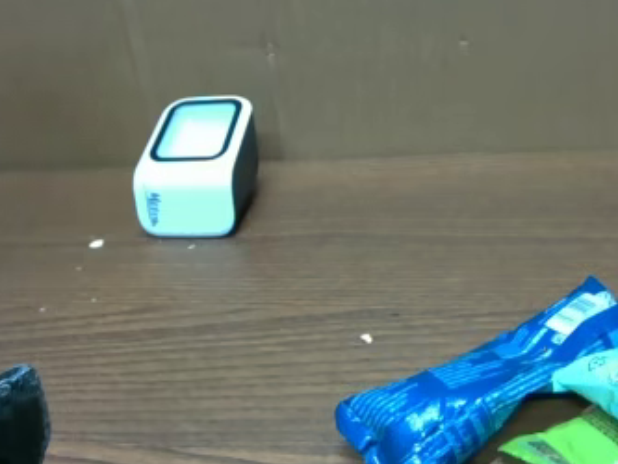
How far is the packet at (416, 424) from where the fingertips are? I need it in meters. 0.207 meters
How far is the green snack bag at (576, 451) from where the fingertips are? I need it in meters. 0.236 meters
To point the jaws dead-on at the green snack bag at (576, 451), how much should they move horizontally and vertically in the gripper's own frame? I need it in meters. right 0.113 meters and down 0.161 meters
